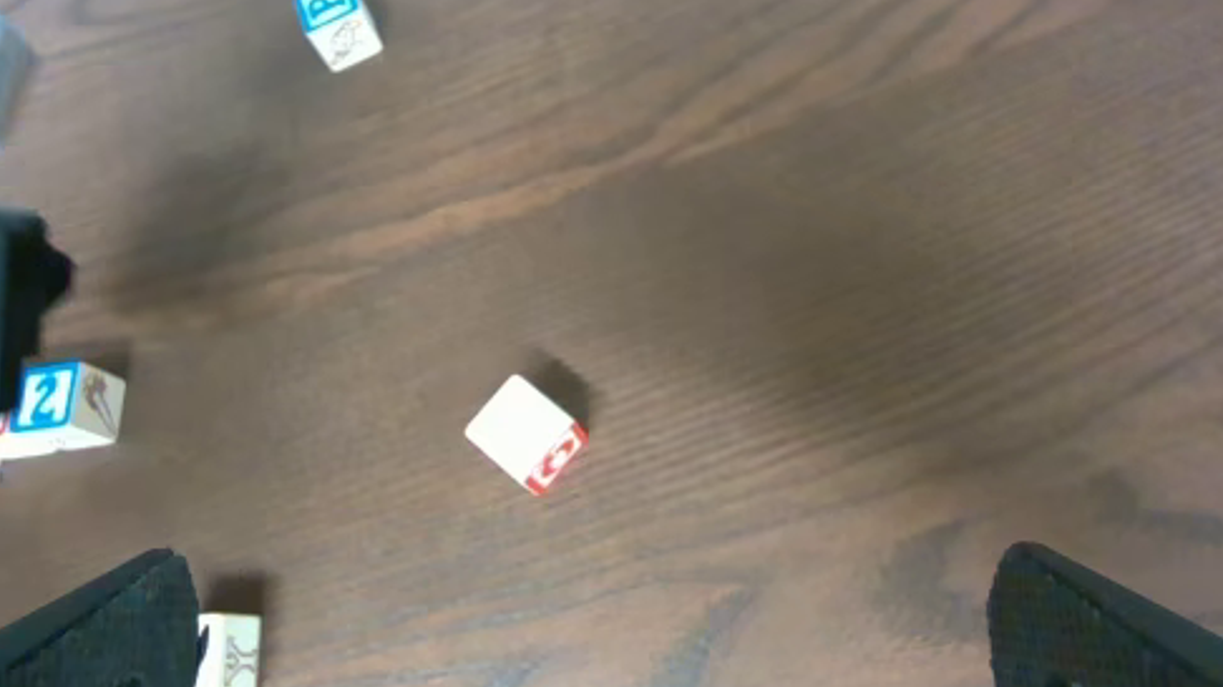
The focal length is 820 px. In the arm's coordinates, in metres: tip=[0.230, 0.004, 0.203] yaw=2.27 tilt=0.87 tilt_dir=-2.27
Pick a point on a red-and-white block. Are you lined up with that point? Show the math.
Red-and-white block: pixel (524, 431)
Going straight down, the gripper lands at: (705, 660)
Gap right in the image ~ -0.059 m
Gap up in the image ~ 0.077 m
Image right, in the arm's axes = (cos(yaw), sin(yaw)) = (cos(2.27), sin(2.27)) = (-0.644, 0.765)
Image up, in the arm's axes = (-sin(yaw), cos(yaw)) = (-0.765, -0.644)
Move = gap right * image right + gap up * image up = -0.059 * (-0.644, 0.765) + 0.077 * (-0.765, -0.644) = (-0.021, -0.095) m
Goal = tip + move = (0.230, 0.004) + (-0.021, -0.095) = (0.209, -0.091) m
Distance to move = sqrt((-0.021)**2 + (-0.095)**2) = 0.097 m
Lined up (within 0.02 m)? 0.097 >= 0.02, so no
